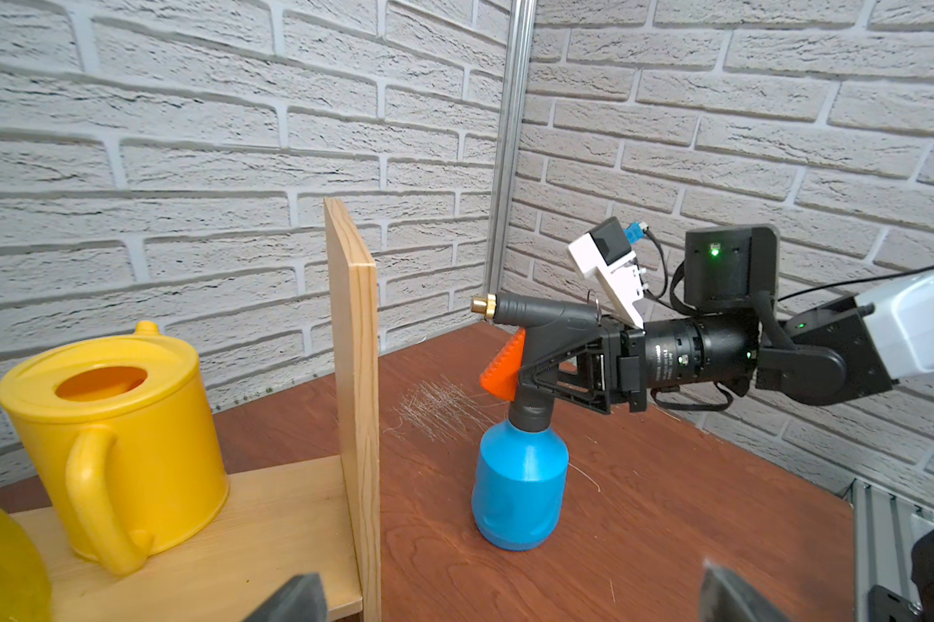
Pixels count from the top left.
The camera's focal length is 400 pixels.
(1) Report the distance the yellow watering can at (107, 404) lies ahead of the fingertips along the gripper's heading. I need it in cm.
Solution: around 13.4 cm
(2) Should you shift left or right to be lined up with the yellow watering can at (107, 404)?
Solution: left
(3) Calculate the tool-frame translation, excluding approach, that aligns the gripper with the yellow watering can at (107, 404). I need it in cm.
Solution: 23.5 cm left, 3.9 cm down
